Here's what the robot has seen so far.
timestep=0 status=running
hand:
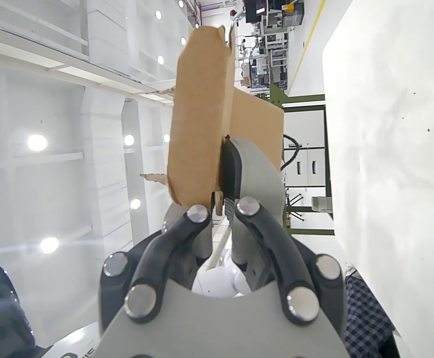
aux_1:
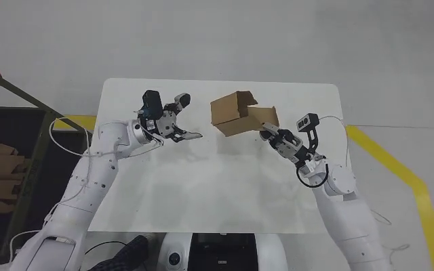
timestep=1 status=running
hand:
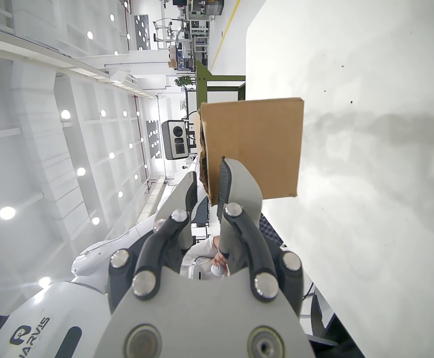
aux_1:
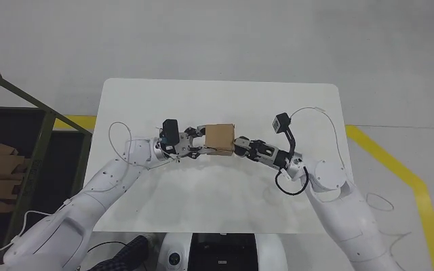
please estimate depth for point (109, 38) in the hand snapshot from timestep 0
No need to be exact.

I'd estimate 4.2 m.

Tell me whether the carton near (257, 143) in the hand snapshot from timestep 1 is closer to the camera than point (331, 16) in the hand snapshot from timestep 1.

Yep.

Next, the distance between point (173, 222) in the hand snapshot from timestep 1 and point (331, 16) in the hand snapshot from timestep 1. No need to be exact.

It comes to 0.3 m.

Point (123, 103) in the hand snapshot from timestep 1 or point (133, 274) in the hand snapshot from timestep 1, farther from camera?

That's point (123, 103) in the hand snapshot from timestep 1.

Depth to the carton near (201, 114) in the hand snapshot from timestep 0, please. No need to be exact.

Roughly 0.1 m from the viewpoint.

